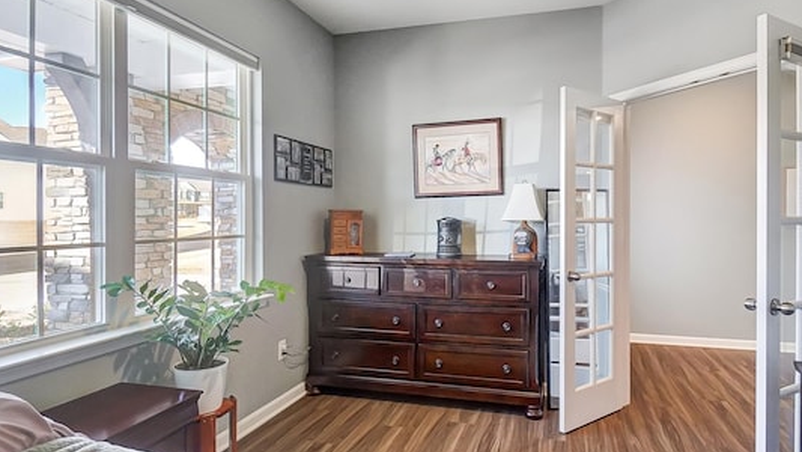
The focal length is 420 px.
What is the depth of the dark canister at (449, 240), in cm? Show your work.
Opposite edges: (449, 216), (449, 257)
True span ≈ 29.2 cm
Span in pixels = 257 − 216 = 41 px
Distance = focal length × true span / span in pixels = 420 × 29.2 / 41 = 299.1 cm
